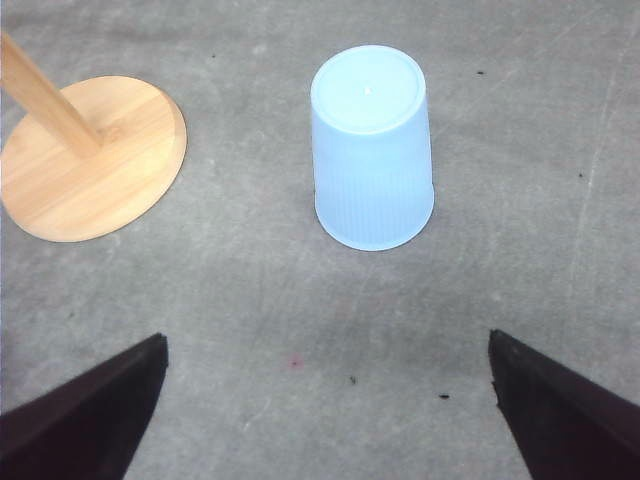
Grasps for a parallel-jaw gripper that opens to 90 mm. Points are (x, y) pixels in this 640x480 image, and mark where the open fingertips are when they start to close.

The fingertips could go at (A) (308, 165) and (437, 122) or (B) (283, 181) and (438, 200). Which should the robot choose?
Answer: A

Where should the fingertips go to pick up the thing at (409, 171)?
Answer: [[296, 145], [445, 135]]

